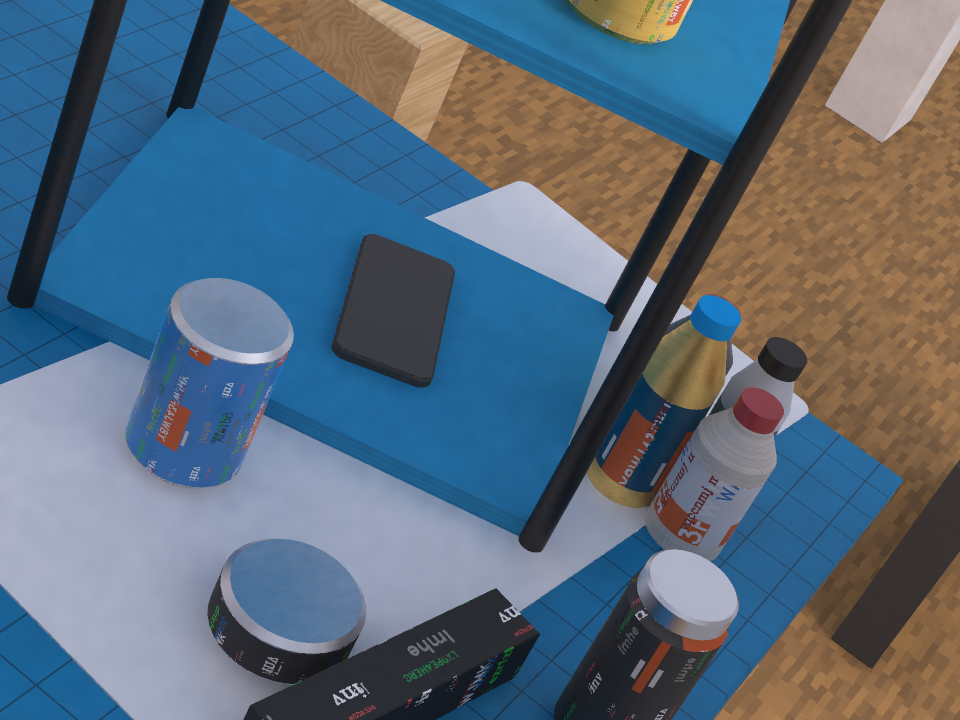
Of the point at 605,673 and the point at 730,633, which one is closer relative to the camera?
the point at 605,673

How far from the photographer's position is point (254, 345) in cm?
109.5

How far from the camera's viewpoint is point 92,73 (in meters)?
1.11

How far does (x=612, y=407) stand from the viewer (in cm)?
114.8

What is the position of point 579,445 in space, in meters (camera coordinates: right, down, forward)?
(0.061, 0.052, 1.170)

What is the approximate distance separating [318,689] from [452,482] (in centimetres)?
24.1

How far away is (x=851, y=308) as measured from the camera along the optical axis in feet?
10.22

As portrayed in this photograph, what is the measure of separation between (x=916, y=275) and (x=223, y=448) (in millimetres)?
2342

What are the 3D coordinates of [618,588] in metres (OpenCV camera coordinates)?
(0.089, 0.147, 1.229)

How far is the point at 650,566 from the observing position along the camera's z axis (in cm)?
104.6

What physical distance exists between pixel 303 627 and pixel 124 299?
296 mm

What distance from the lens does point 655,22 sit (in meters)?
1.08

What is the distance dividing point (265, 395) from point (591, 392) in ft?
1.08

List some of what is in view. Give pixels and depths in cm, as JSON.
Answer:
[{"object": "can", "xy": [285, 610], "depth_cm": 105.3}]

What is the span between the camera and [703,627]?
1.03 meters

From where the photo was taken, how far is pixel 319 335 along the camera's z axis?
128.6 centimetres

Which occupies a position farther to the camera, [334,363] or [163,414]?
[334,363]

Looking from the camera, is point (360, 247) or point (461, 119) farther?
point (461, 119)
